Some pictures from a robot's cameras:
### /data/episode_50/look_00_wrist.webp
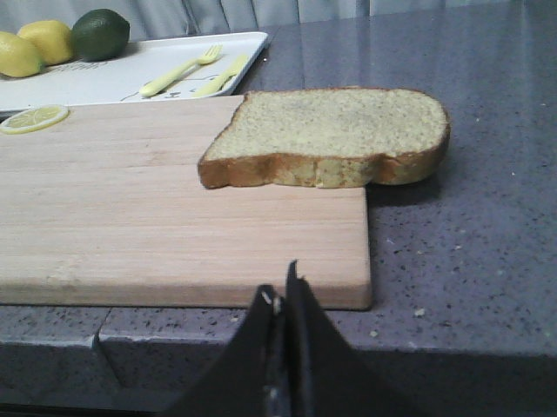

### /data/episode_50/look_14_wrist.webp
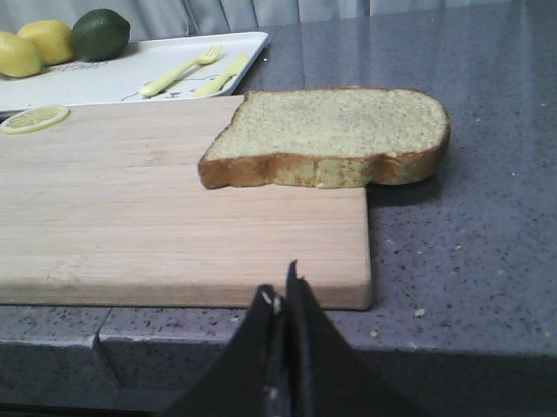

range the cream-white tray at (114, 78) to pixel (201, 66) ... 0.110 m
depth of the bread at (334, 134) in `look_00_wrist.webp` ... 0.260 m
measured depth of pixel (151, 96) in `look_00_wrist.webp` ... 0.461 m
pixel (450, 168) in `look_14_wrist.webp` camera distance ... 0.275 m
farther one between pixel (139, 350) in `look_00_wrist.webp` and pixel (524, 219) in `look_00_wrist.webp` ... Pixel (524, 219) in `look_00_wrist.webp`
